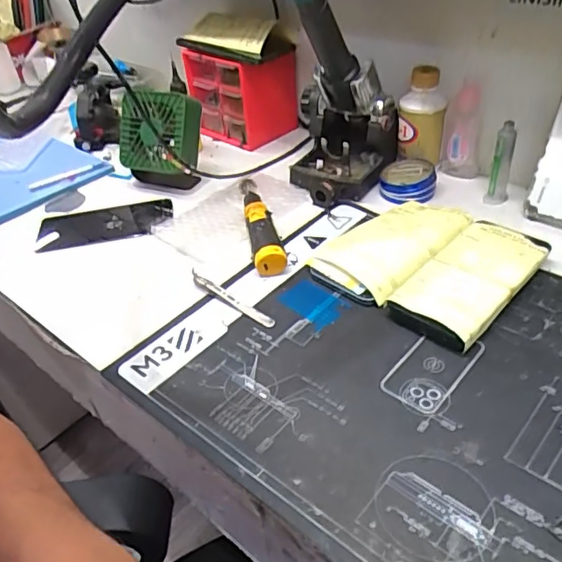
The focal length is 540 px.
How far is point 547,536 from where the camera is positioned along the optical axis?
12.63 inches

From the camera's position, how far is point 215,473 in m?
0.38

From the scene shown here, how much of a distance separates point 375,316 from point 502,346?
0.346 feet

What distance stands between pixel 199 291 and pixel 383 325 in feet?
0.59

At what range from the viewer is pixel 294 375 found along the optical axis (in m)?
0.43

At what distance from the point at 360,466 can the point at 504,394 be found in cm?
12.4

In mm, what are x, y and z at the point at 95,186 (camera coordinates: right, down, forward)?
(-235, -118, 686)

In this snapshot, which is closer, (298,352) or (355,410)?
(355,410)

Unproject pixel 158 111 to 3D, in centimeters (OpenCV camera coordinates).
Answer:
(-14.1, -19.5, 63.0)

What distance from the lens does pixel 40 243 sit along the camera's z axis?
60.9cm

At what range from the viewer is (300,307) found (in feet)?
1.62

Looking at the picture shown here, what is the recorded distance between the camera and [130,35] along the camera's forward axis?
871mm

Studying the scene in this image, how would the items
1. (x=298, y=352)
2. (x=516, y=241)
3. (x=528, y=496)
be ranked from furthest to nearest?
(x=516, y=241) → (x=298, y=352) → (x=528, y=496)

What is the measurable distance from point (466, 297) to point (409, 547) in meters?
0.21

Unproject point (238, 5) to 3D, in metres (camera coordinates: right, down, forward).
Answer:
(-0.055, -0.356, 0.714)

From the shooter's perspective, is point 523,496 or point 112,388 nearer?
point 523,496

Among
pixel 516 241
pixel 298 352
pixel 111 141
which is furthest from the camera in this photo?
pixel 111 141

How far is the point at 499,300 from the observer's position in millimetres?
461

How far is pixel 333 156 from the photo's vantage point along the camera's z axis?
66.5 cm

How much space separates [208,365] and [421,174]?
13.67 inches

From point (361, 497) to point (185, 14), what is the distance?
0.70 m

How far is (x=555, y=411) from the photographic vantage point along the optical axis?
1.272ft

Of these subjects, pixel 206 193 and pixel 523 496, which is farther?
pixel 206 193
